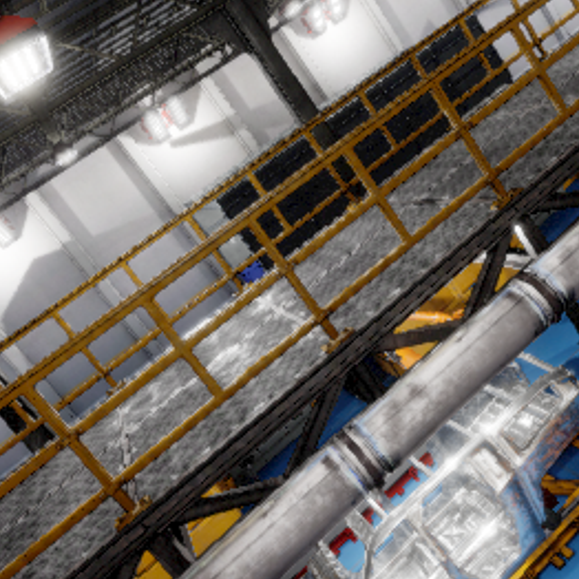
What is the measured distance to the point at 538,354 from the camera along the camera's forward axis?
11.9 metres

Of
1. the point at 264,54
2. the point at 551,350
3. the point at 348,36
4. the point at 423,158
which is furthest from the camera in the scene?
the point at 348,36

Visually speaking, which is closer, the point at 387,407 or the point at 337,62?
the point at 387,407

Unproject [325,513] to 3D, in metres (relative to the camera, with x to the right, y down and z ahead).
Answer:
(0.30, 1.61, 5.39)

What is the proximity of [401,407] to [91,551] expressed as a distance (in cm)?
250

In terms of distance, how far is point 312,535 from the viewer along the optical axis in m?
5.40

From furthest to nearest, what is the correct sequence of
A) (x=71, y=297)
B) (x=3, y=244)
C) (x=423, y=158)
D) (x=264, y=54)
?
(x=3, y=244), (x=264, y=54), (x=71, y=297), (x=423, y=158)

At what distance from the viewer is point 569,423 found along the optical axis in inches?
310

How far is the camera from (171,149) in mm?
28609

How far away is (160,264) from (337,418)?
1591cm

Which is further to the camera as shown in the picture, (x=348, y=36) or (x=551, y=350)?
(x=348, y=36)

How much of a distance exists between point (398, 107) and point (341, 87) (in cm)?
2542

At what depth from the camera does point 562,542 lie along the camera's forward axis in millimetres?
8283

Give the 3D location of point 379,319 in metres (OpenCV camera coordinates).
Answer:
(0.77, 0.22, 5.94)

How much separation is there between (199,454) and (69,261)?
23731mm

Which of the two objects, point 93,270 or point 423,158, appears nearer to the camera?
point 423,158

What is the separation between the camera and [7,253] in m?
27.6

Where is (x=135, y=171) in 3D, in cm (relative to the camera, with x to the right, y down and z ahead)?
(-594, -482, 2838)

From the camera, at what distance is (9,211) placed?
27433mm

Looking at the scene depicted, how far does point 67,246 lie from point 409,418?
2434 centimetres

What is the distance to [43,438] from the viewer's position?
13644 millimetres

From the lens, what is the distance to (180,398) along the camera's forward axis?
739cm

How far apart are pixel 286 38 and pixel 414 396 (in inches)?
1031
